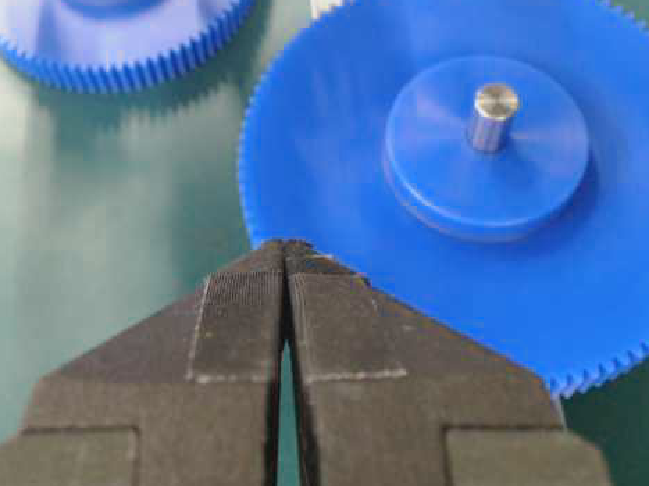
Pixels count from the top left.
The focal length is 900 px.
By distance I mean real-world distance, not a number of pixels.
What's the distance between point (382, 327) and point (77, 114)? 0.261 m.
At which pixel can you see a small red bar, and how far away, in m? No small red bar visible.
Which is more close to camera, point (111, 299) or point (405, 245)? Point (405, 245).
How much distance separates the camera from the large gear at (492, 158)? 0.262 m.
